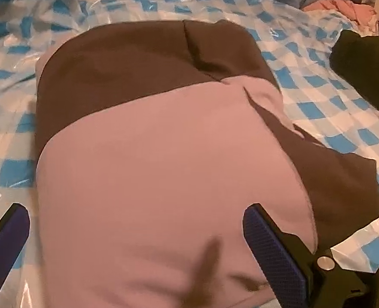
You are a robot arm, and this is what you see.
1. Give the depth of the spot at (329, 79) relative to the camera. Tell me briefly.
Depth: 0.694 meters.
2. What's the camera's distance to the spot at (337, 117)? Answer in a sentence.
I'd say 0.516 meters.
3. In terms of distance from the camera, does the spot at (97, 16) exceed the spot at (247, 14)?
No
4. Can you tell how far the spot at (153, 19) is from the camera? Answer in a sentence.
It's 0.730 meters away.
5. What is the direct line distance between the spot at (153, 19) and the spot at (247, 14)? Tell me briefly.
Somewhere around 0.383 meters.
